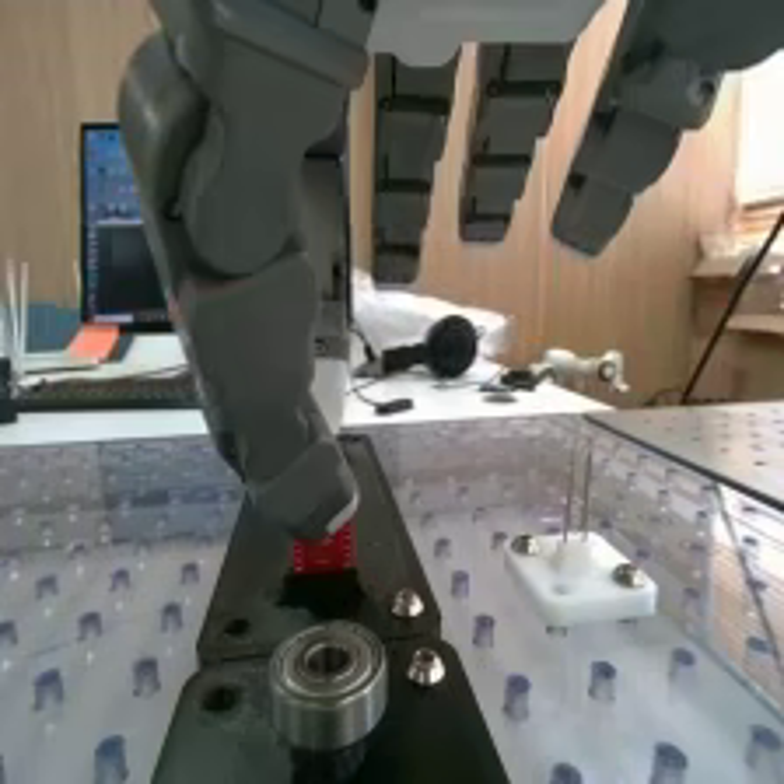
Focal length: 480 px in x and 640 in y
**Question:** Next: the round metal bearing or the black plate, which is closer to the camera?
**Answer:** Going with the round metal bearing.

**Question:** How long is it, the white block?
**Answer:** About 3.9cm.

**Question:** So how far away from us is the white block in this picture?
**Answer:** About 15.7cm.

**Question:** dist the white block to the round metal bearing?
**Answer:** That's roughly 10.0cm.

